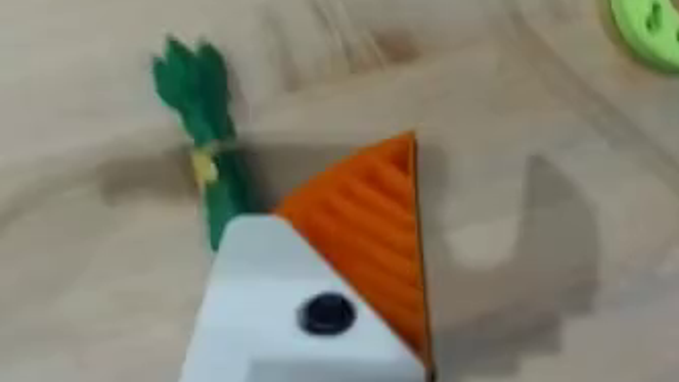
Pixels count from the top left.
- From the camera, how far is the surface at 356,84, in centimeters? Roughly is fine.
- around 39 centimeters
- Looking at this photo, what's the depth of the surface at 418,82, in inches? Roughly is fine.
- around 16 inches
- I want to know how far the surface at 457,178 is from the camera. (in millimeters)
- around 395 millimeters
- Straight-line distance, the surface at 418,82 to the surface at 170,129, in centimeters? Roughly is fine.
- around 13 centimeters
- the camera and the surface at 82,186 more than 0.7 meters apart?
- no
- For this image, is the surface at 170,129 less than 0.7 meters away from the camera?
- yes
